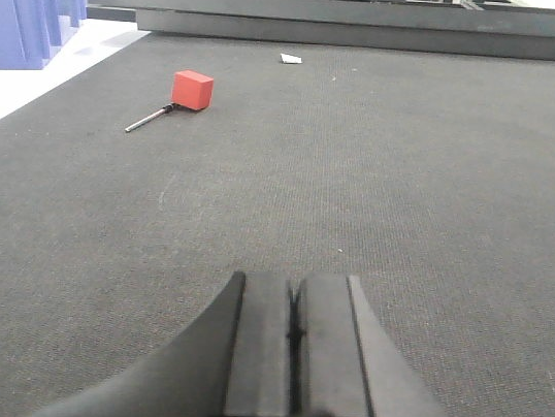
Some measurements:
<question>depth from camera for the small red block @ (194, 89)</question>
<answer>Around 59.4 cm</answer>
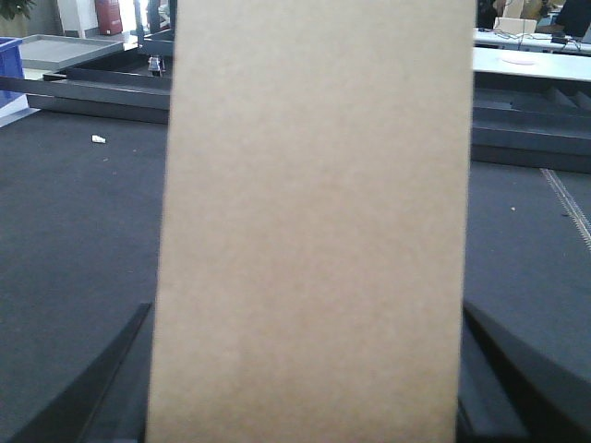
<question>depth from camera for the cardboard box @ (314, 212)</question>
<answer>Around 8.4 cm</answer>
